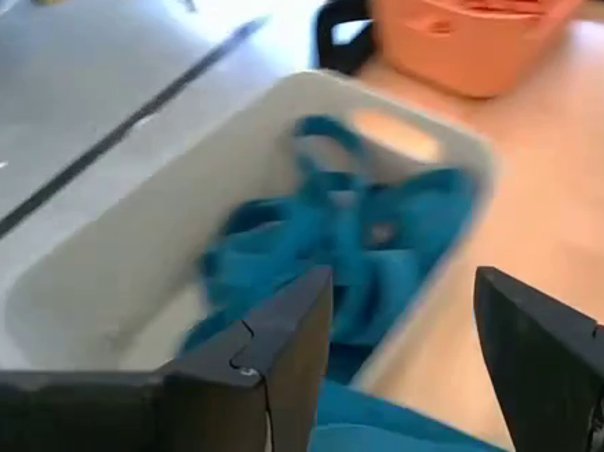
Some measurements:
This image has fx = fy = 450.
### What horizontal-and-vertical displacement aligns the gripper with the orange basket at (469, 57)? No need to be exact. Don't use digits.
Right: seven centimetres, then up: five centimetres

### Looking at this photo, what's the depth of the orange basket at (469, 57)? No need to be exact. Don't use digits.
Thirty-three centimetres

